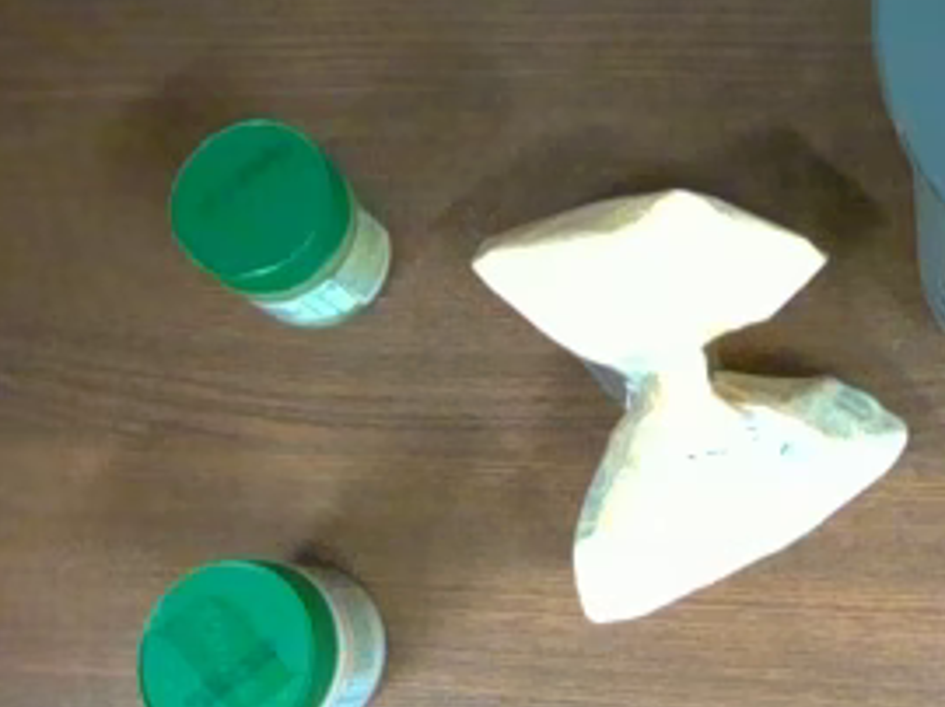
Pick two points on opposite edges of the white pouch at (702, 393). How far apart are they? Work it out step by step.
Real size ≈ 14.6 cm
Endpoints: (637, 197), (758, 559)
Size in pixels = sqrt((758 - 637)^2 + (559 - 197)^2) = 382 px
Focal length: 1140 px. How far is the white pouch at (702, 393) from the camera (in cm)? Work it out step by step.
Depth = focal length * real size / size in pixels = 1140 * 14.6 / 382 = 43.6 cm
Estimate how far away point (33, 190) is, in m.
0.556
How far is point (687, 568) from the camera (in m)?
0.430
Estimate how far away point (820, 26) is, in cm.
52.8
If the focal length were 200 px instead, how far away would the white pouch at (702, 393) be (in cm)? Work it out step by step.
Depth = focal length * real size / size in pixels = 200 * 14.6 / 382 = 7.6 cm
